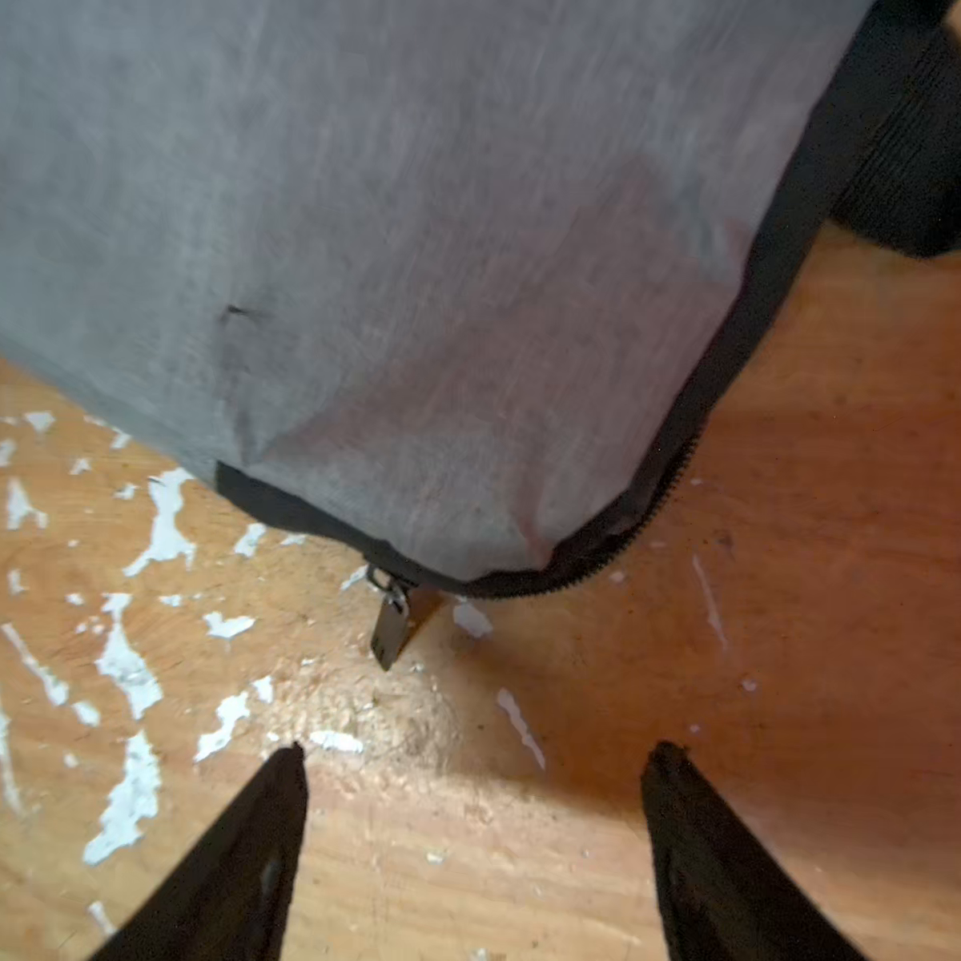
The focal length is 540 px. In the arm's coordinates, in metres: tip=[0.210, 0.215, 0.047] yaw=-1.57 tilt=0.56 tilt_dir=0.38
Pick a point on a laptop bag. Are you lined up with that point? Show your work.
Laptop bag: pixel (390, 251)
Going straight down, the gripper lands at: (517, 711)
Error right in the image ≈ -0.015 m
Error up in the image ≈ 0.086 m
Image right, in the arm's axes = (cos(yaw), sin(yaw)) = (cos(-1.57), sin(-1.57)) = (0.001, -1.000)
Image up, in the arm's axes = (-sin(yaw), cos(yaw)) = (1.000, 0.001)
Move = error right · image right + error up · image up = -0.015 · (0.001, -1.000) + 0.086 · (1.000, 0.001) = (0.086, 0.015) m
Goal = tip + move = (0.210, 0.215) + (0.086, 0.015) = (0.296, 0.230) m
Length of the move = √(0.086² + 0.015²) = 0.087 m
Lined up (within 0.02 m)? 0.087 ≥ 0.02, so no
